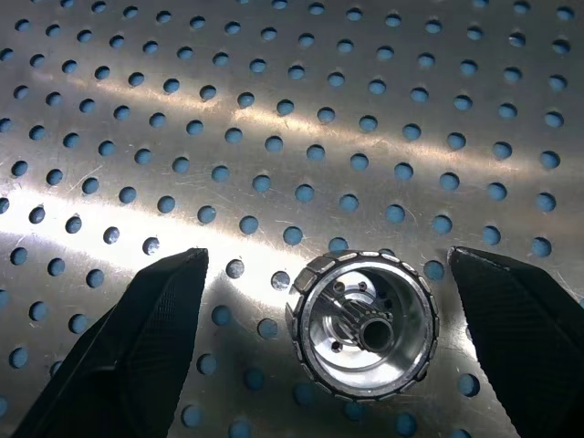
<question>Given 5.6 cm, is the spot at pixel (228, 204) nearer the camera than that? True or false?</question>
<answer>False</answer>
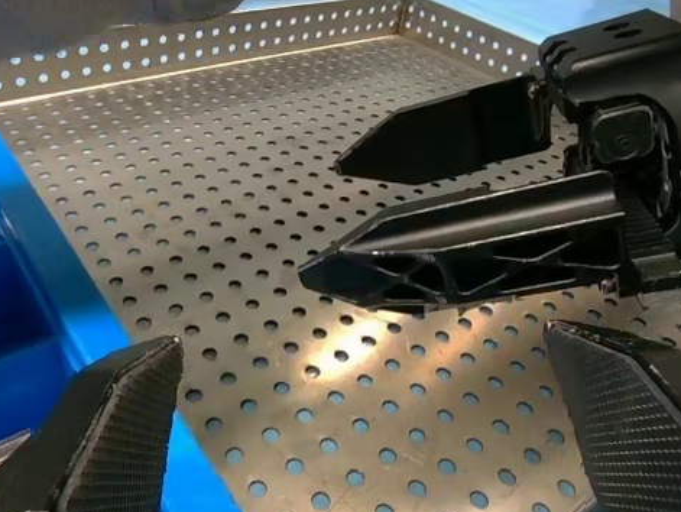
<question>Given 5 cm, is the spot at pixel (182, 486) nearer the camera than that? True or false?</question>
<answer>False</answer>
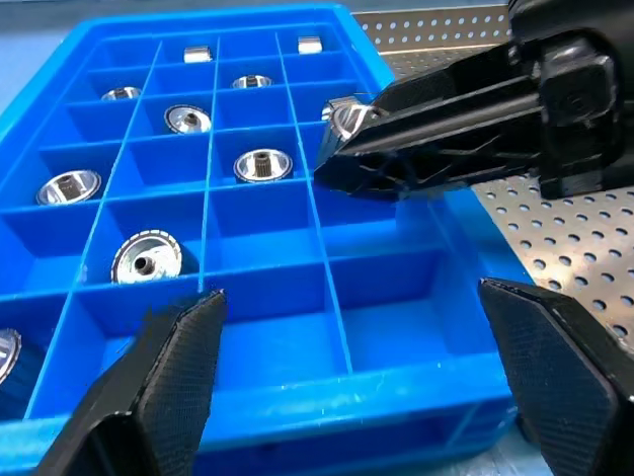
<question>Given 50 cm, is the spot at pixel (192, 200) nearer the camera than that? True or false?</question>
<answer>True</answer>
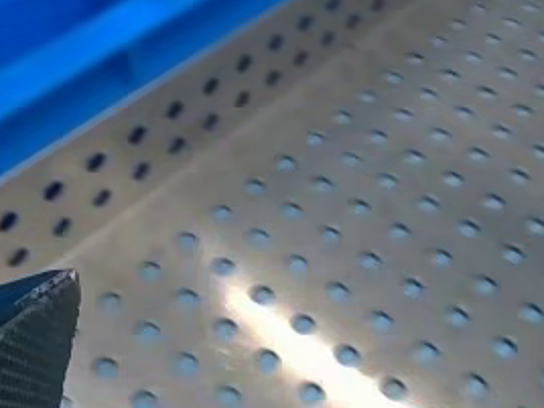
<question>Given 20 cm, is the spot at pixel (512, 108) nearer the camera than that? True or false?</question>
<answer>False</answer>
